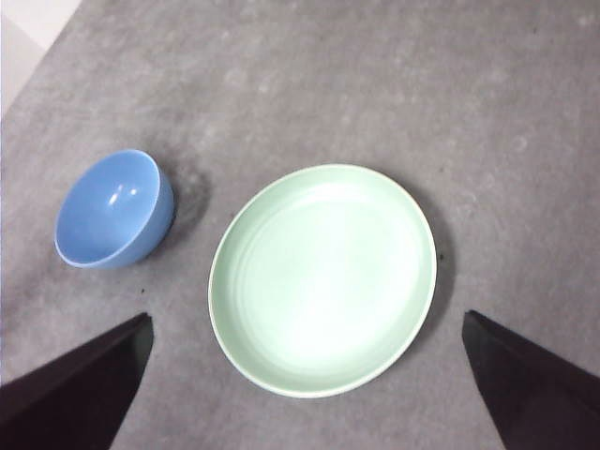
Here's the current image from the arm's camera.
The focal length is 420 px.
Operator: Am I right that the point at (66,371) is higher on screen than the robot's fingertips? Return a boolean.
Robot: False.
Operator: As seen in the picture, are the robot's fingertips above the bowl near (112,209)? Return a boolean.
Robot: False.
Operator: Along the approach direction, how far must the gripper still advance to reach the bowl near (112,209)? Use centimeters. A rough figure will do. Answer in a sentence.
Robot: Along the tool axis, the bowl near (112,209) sits beyond the tool tip by 36 centimeters.
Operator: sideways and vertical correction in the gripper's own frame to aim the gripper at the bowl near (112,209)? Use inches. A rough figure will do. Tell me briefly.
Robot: Move 9 inches to the left and 4 inches down.
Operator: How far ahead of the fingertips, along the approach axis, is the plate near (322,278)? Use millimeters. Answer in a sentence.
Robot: For the fingertips to be even with the plate near (322,278), the arm must advance 218 millimeters.
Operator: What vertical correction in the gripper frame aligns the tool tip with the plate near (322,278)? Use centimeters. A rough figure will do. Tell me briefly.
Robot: The gripper should go 10 centimeters down.
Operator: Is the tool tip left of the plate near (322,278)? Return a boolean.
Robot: True
